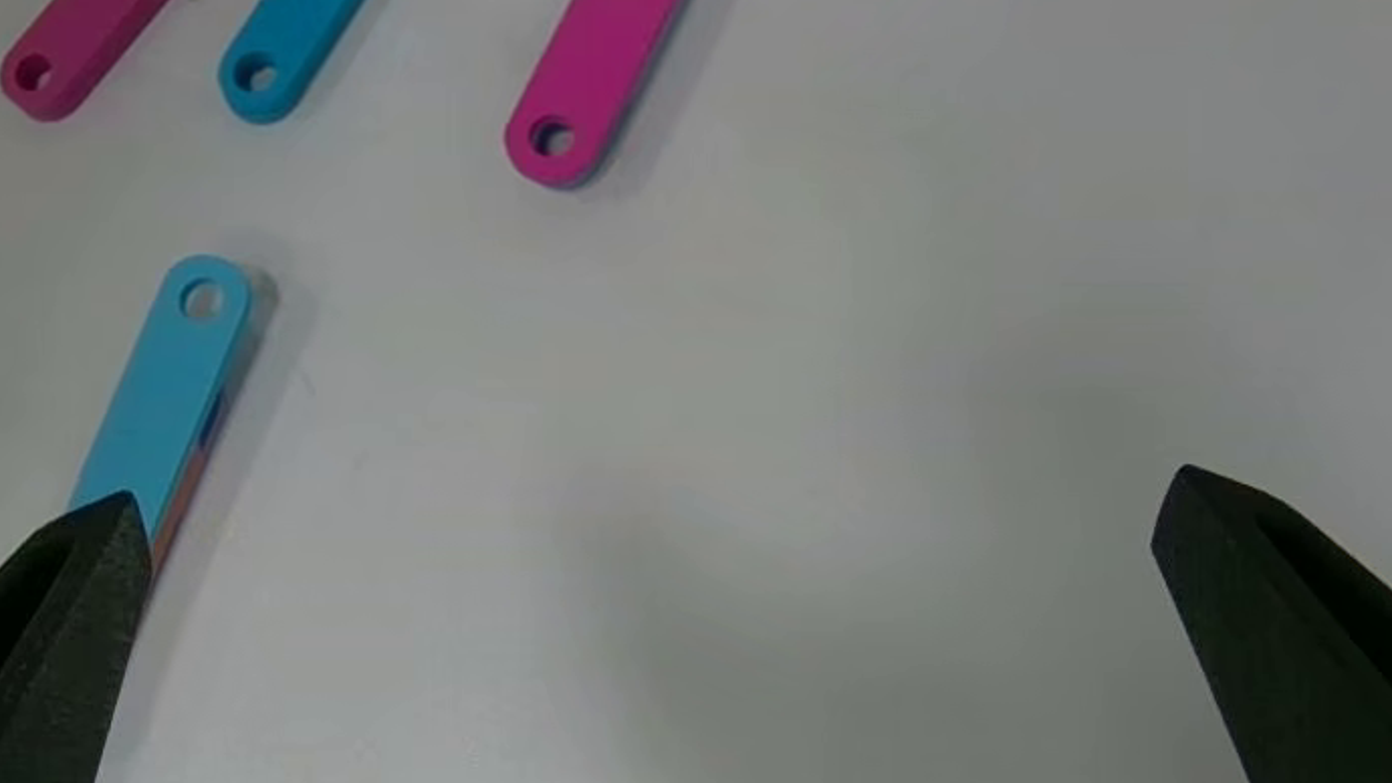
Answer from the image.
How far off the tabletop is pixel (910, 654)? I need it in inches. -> 0.0
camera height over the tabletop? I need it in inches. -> 10.2
